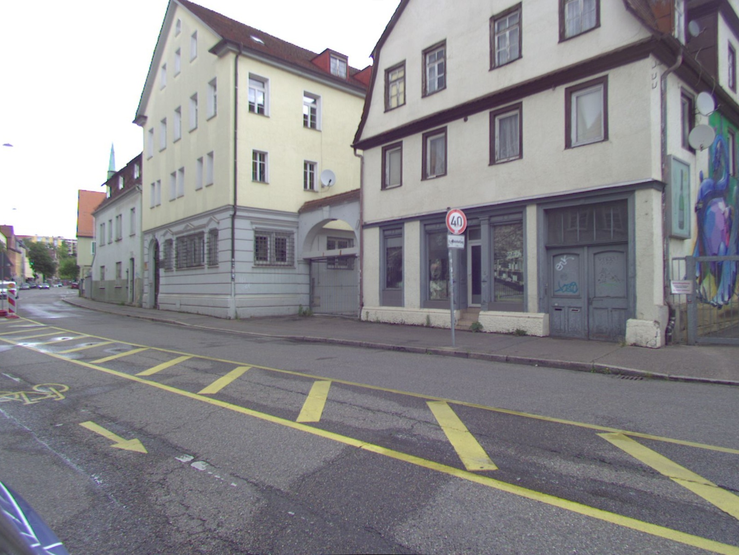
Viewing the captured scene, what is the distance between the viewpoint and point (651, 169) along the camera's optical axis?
10.2 meters

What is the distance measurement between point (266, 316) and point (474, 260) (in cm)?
963

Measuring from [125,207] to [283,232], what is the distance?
1647cm

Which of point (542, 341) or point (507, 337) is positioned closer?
point (542, 341)

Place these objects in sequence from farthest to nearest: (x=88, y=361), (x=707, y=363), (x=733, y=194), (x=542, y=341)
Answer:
(x=733, y=194) → (x=542, y=341) → (x=88, y=361) → (x=707, y=363)

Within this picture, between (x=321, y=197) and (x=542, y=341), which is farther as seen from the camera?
(x=321, y=197)

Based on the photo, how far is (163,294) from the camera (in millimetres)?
25032

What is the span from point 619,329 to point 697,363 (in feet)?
7.95

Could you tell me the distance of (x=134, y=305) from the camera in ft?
94.7

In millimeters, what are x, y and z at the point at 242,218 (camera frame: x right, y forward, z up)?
(-5284, 19282, 2382)

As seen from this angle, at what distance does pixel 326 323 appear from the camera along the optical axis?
18.0 m

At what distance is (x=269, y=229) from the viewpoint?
20085 mm

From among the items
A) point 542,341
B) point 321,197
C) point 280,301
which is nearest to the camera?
point 542,341

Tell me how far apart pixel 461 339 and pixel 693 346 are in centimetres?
528

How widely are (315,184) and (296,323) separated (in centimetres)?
701

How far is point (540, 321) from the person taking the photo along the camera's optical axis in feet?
39.6

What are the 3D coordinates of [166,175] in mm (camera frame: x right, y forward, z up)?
(-10722, 24552, 5248)

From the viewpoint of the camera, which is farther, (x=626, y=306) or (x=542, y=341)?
(x=542, y=341)

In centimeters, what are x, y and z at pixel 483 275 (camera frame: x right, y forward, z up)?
(338, 1351, 6)

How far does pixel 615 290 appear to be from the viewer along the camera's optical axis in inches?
433

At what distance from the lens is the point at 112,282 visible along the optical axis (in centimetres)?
3375

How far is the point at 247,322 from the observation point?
18.8 meters

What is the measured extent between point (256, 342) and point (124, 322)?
10928 millimetres
